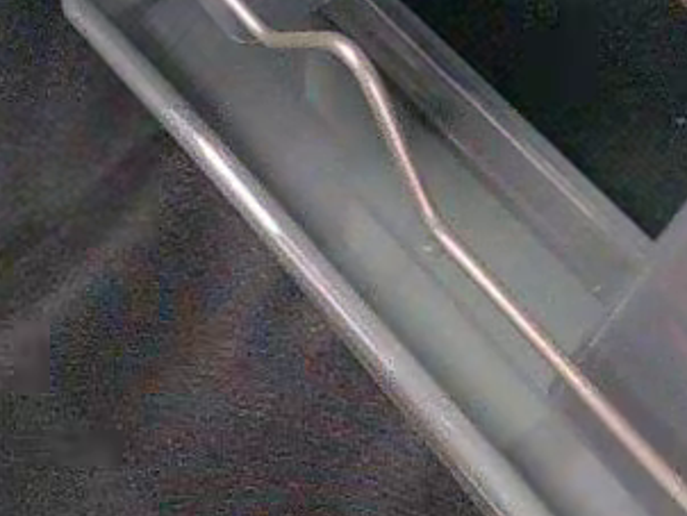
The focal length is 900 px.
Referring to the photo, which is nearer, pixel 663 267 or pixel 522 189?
pixel 663 267

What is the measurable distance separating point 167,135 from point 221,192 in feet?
0.080

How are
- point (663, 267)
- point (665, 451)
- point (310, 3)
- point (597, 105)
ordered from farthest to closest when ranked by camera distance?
point (597, 105)
point (310, 3)
point (665, 451)
point (663, 267)

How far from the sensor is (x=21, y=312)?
21.3cm

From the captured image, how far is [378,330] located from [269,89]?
7.3cm

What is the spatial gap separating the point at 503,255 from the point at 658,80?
0.075 metres

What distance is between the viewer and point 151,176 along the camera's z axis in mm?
235

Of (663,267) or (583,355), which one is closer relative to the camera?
(663,267)

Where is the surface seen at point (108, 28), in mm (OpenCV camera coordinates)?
(-62, -60, 236)

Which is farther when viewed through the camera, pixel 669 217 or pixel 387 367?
pixel 669 217

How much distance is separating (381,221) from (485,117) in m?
0.037

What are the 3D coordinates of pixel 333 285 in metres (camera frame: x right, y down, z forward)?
(-0.003, 0.007, 0.207)

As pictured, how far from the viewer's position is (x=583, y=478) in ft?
0.629

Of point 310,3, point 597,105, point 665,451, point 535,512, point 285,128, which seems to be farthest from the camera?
point 597,105

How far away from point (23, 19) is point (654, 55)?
0.573 ft

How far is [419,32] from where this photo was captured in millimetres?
241

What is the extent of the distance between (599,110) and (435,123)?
0.159ft

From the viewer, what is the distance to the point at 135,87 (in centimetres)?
23.2

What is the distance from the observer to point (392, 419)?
0.674 feet

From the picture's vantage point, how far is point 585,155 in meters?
0.246

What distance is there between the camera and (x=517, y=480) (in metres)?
0.187

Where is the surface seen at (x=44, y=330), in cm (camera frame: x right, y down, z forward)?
(-7.3, 1.7, 21.1)

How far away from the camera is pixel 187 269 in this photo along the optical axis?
0.221m
